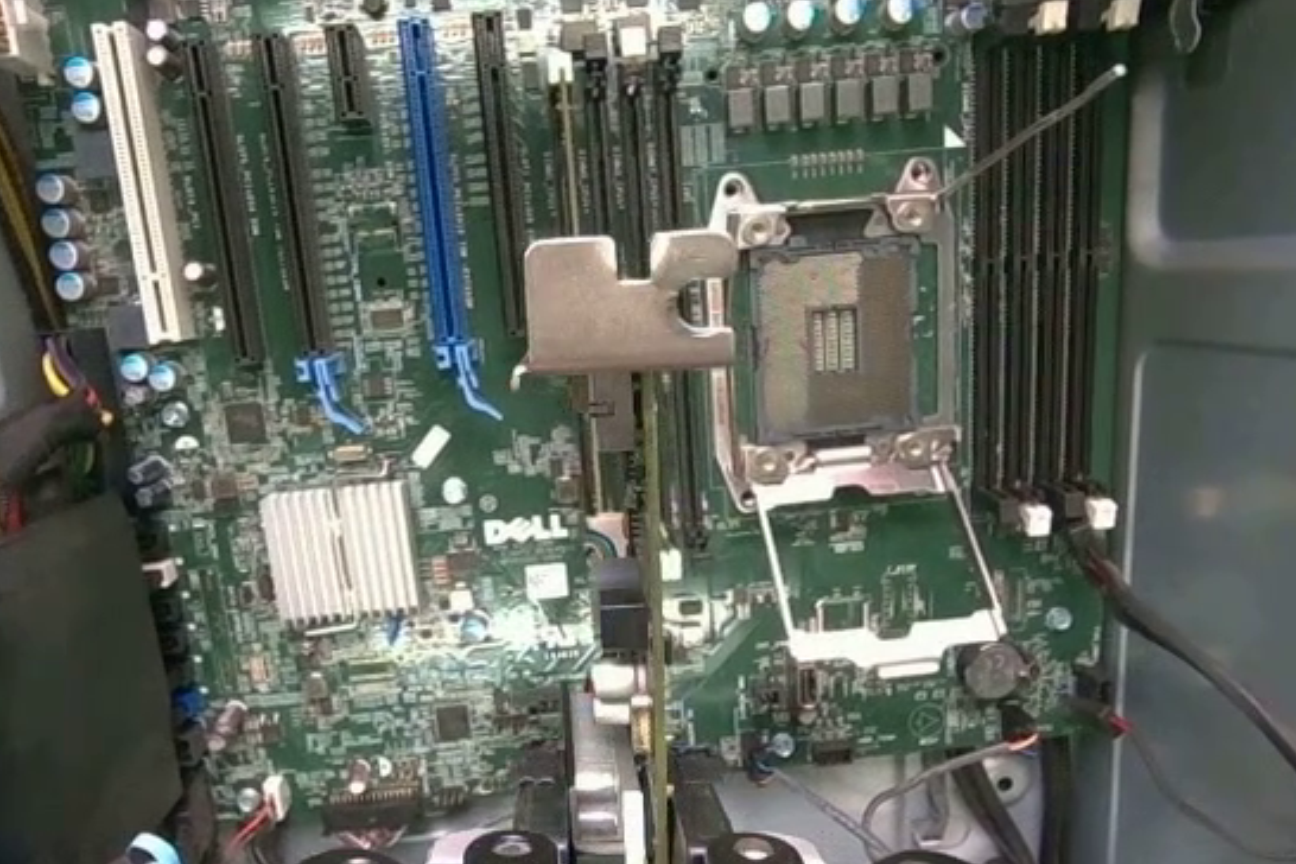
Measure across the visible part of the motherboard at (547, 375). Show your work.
Actual size ≈ 30.7 cm
Edges: (122, 375), (1114, 375)
Apparent size = 1114 − 122 = 992 px
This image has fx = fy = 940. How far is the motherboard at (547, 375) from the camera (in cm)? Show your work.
Distance = focal length × actual size / apparent size = 940 × 30.7 / 992 = 29.1 cm
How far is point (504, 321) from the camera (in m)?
0.277
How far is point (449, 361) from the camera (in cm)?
27.1
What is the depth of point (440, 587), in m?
0.302
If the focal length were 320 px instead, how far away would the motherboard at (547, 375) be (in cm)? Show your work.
Distance = focal length × actual size / apparent size = 320 × 30.7 / 992 = 9.9 cm
